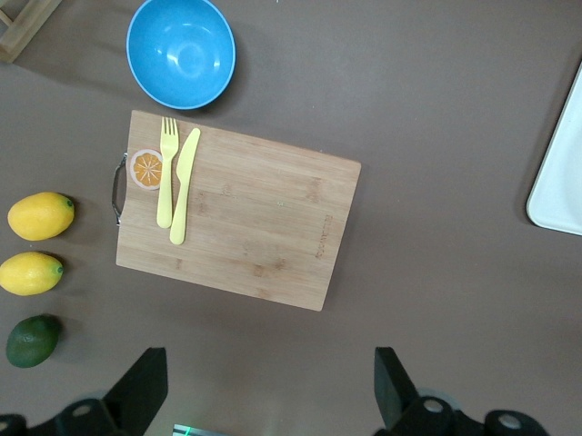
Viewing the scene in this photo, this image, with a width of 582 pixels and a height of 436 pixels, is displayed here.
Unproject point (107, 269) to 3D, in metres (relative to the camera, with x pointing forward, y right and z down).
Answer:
(0.555, -0.295, 0.075)

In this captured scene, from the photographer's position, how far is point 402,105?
1.599 feet

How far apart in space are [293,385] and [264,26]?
558mm

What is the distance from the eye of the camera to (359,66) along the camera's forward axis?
477 millimetres

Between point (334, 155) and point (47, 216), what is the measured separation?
41.0 cm

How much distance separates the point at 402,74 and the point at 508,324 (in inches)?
16.73

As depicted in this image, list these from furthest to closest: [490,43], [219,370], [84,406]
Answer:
1. [219,370]
2. [490,43]
3. [84,406]

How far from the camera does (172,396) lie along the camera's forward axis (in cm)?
61.1

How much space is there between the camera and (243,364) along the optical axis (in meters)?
0.592

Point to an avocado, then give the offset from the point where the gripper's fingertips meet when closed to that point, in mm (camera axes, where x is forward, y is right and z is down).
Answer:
[35, 341], offset (366, -383, 119)

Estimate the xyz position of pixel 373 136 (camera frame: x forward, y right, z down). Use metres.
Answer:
(0.499, 0.112, -0.121)

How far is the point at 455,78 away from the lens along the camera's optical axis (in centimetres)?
47.7

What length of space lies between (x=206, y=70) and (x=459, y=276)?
1.570 ft

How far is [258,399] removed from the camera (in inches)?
23.94

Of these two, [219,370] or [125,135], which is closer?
[125,135]

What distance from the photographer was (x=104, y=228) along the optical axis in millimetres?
539

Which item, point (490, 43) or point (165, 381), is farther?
point (490, 43)

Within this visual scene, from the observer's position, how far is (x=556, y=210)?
0.512 metres
